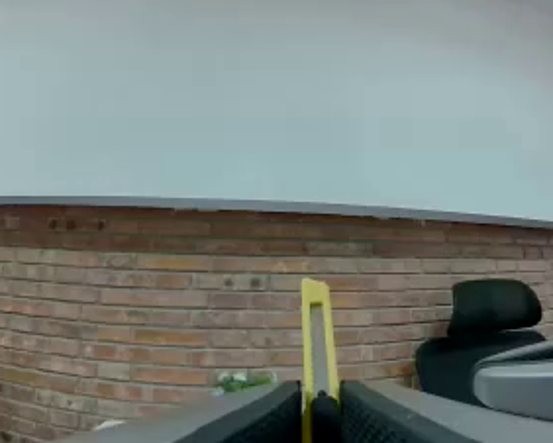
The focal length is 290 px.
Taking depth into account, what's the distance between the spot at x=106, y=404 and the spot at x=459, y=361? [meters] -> They're about 1.175 meters apart.
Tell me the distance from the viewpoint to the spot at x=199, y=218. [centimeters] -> Roughly 102.4 centimeters.
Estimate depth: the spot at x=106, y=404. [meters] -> I'd say 0.820 meters.
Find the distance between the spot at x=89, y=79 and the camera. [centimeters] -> About 101.5 centimeters from the camera.
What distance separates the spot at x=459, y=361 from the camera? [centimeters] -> Its depth is about 79.9 centimeters.
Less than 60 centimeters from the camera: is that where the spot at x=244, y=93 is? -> Nope.
